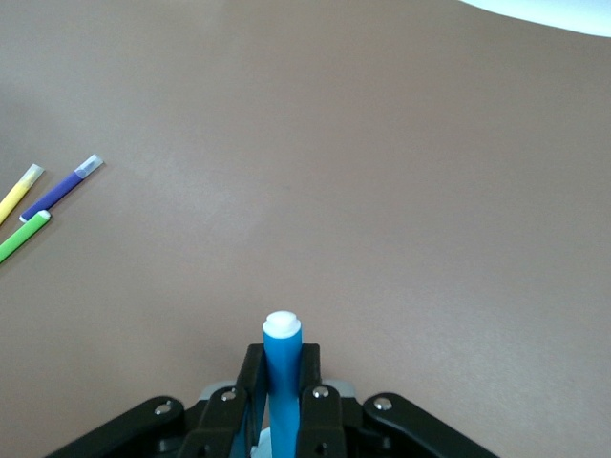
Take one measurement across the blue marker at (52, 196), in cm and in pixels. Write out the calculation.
Real size ≈ 13.0 cm
Edge pixels: (23, 221), (99, 158)
Size in pixels = √((99 − 23)² + (221 − 158)²) = 99 px
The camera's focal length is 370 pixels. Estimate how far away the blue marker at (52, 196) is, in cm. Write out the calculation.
Depth = focal length × real size ÷ size in pixels = 370 × 13.0 ÷ 99 = 48.6 cm
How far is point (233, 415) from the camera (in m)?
0.107
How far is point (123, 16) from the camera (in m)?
0.617
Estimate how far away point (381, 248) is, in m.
0.369
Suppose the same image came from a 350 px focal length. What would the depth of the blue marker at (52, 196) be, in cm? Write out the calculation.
Depth = focal length × real size ÷ size in pixels = 350 × 13.0 ÷ 99 = 46.0 cm
